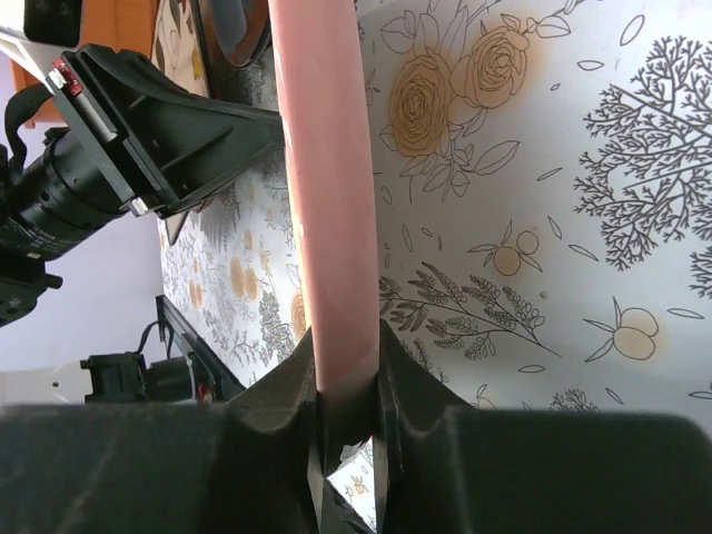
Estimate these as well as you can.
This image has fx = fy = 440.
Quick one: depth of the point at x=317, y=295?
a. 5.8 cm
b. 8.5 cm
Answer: b.
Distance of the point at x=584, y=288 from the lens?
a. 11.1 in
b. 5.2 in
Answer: b.
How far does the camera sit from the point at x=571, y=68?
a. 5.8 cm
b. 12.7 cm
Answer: b.
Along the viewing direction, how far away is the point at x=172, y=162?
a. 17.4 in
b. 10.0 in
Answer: b.
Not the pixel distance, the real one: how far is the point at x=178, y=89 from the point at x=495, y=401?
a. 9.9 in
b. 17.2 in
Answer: a.
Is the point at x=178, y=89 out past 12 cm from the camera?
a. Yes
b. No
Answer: a.
